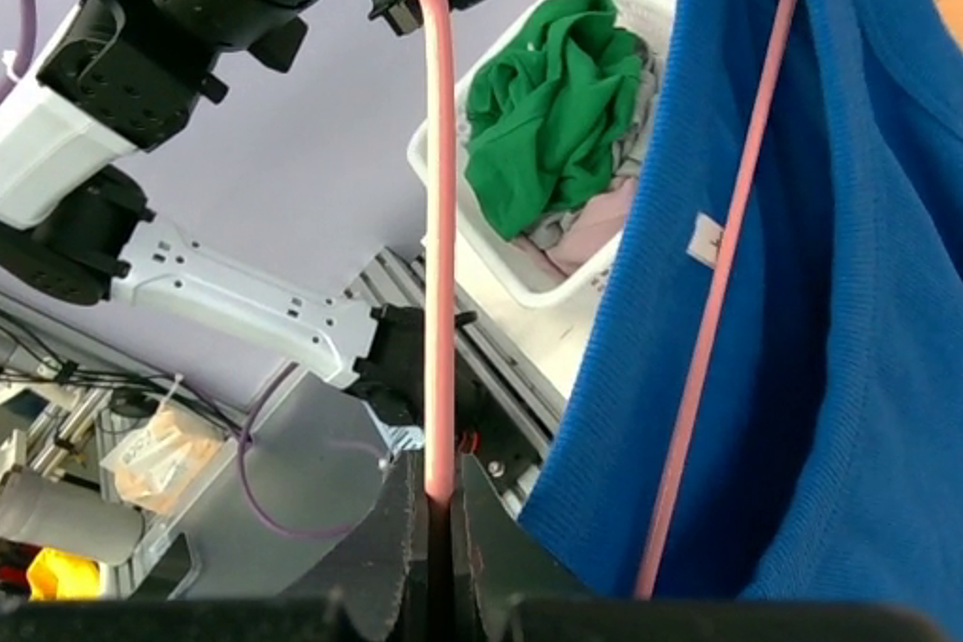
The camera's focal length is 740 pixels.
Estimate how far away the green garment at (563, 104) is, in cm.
62.5
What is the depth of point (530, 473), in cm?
63.1
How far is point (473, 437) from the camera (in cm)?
67.4
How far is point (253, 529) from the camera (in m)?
0.848
